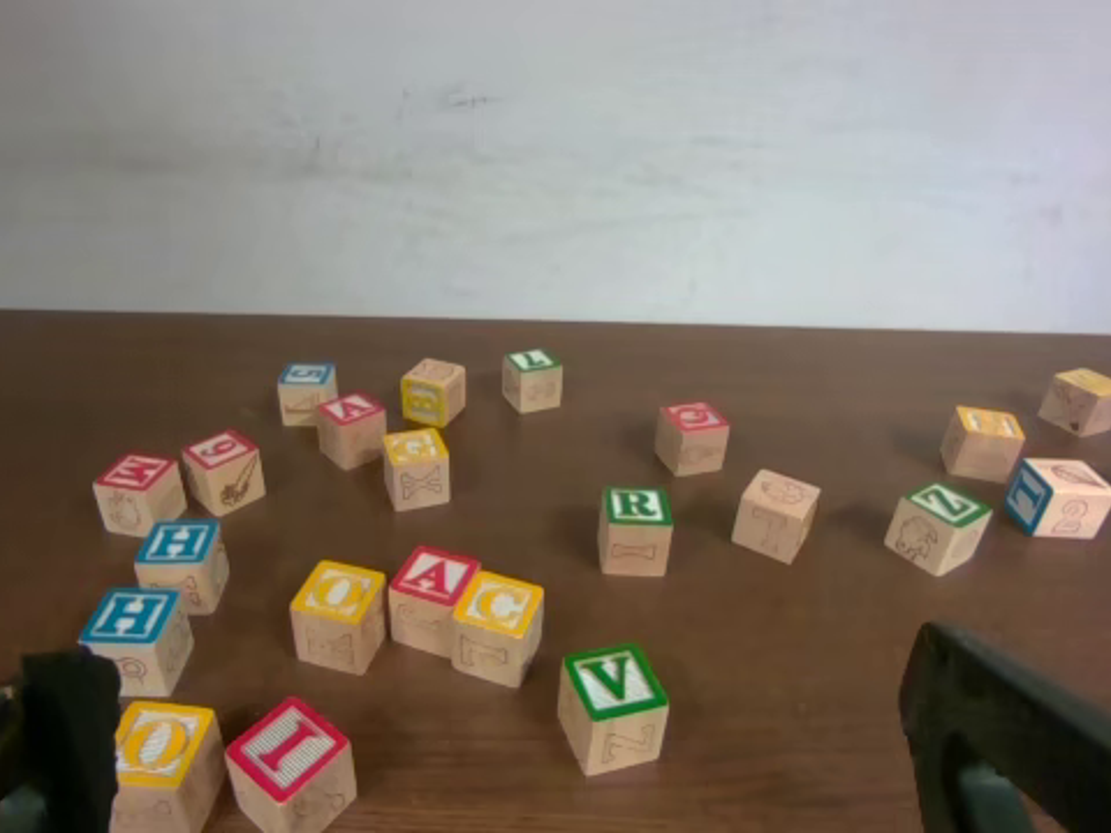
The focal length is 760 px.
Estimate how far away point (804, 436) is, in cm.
47.5
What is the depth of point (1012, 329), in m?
0.615
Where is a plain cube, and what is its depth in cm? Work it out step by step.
Pixel: (776, 507)
Edges: (761, 552), (788, 478)
Apparent size = √((788 − 761)² + (552 − 478)²) = 79 px
Actual size ≈ 3.9 cm
Distance from the camera = focal length × actual size / apparent size = 760 × 3.9 / 79 = 37.5 cm
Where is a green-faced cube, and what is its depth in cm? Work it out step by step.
Pixel: (940, 519)
Edges: (896, 508), (975, 547)
Apparent size = √((975 − 896)² + (547 − 508)²) = 88 px
Actual size ≈ 4.0 cm
Distance from the camera = focal length × actual size / apparent size = 760 × 4.0 / 88 = 34.5 cm
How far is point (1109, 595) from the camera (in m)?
0.354
